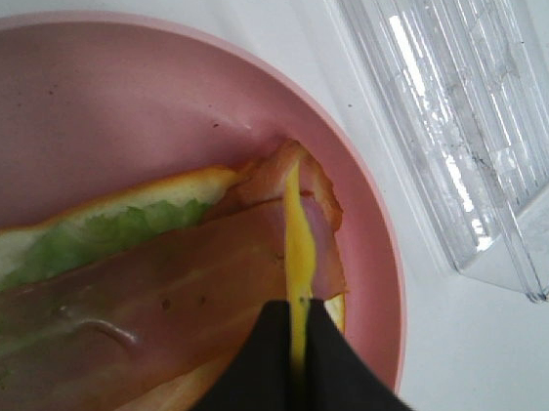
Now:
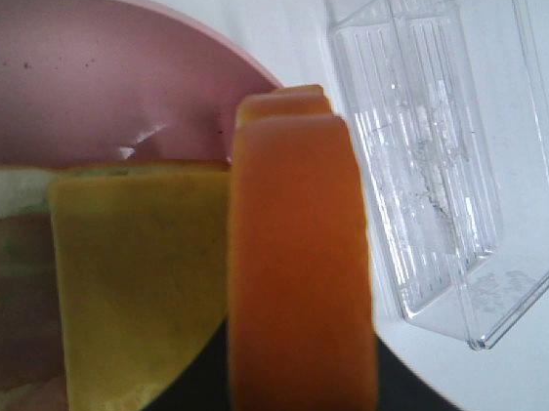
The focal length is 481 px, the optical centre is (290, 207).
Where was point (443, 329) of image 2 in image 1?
[501, 281]
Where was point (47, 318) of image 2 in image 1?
[54, 383]
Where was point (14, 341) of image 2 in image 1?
out of view
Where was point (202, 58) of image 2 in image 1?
[172, 55]
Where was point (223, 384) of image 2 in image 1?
on the gripper
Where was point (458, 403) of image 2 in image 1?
[529, 342]
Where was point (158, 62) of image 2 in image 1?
[127, 70]
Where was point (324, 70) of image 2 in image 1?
[328, 18]
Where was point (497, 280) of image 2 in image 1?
out of view
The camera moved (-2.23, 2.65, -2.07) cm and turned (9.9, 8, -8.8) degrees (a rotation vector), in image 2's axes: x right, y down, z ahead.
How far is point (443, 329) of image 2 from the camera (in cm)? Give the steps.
In image 1: (501, 281)
Lens distortion: small
Without the rotation = (501, 281) rotated by (-9.9, -8, 8.8) degrees = (413, 390)
Parallax in y = 390 − 329 = 61 px
Pixels from centre = 390 − 207 = 183 px
Depth = (focal length × move down − pixels from centre × move ahead) ÷ parallax = (481 × 2.65 − 183 × (-2.07)) ÷ 61 = (1274.65 − (-378.81)) ÷ 61 = 1653.46 ÷ 61 = 27.1 cm
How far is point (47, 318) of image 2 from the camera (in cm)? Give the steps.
In image 1: (54, 383)
Lens distortion: small
Without the rotation = (54, 383) rotated by (-9.9, -8, 8.8) degrees = (-97, 454)
Parallax in x = -97 − 47 = -144 px
Pixels from centre = -97 − 290 = -387 px
Depth = (focal length × move right − pixels from centre × move ahead) ÷ parallax = (481 × (-2.23) − (-387) × (-2.07)) ÷ (-144) = (-1072.63 − 801.09) ÷ (-144) = -1873.72 ÷ (-144) = 13.0 cm
